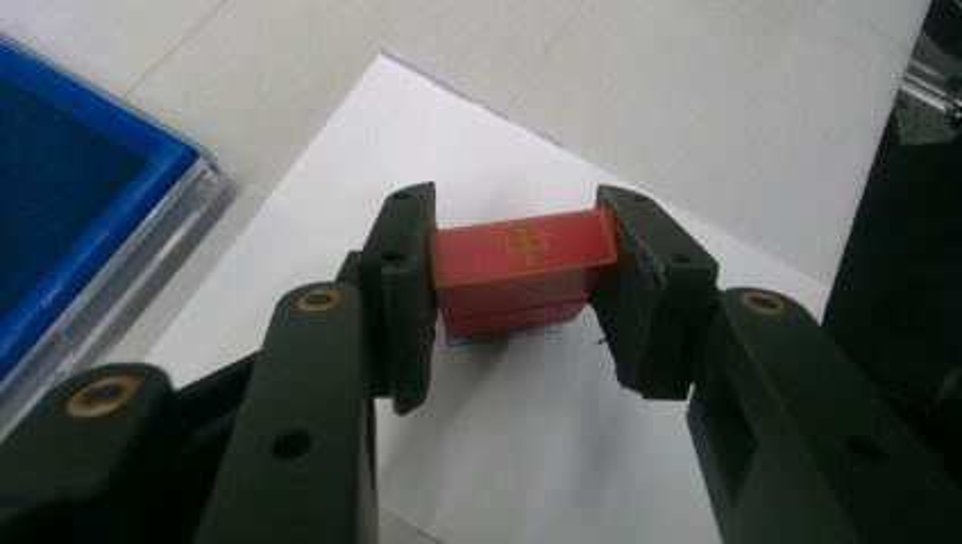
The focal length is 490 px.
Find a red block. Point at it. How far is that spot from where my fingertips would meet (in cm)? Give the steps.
Where the fingertips would meet: pixel (502, 250), depth ~ 10.8 cm
Red block: pixel (518, 268), depth ~ 7.7 cm
Ahead = object depth - fingertip depth = 7.7 - 10.8 = -3.1 cm
Right of the fingertips ~ 0.1 cm
Down from the fingertips ~ 0.4 cm
Straight-line distance = sqrt(ahead**2 + right**2 + down**2) = sqrt((-3.1)**2 + 0.1**2 + 0.4**2) = 3.1 cm
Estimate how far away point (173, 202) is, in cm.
11.7
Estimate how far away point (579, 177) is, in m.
0.143
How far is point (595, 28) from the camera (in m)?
0.162
